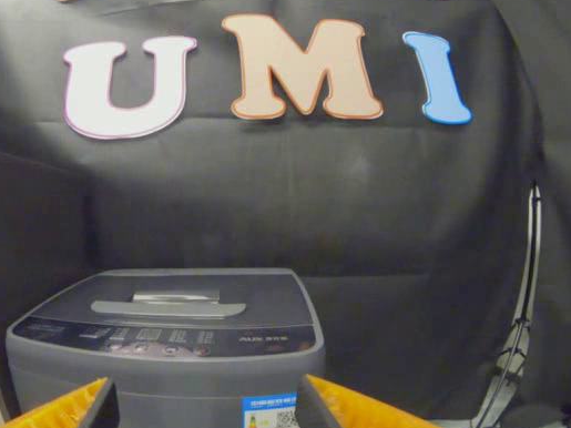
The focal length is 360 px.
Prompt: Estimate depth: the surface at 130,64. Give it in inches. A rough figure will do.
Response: Looks like 27 inches.

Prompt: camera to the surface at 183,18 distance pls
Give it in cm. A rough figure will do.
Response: Looks like 71 centimetres.

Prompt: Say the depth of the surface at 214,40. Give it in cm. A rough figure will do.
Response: I'd estimate 71 centimetres.

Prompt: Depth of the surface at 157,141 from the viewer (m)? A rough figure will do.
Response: 0.67 metres from the camera.

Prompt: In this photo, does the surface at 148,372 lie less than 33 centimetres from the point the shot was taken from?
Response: Yes.

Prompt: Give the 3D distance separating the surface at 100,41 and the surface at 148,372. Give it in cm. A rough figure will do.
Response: My estimate is 79 centimetres.

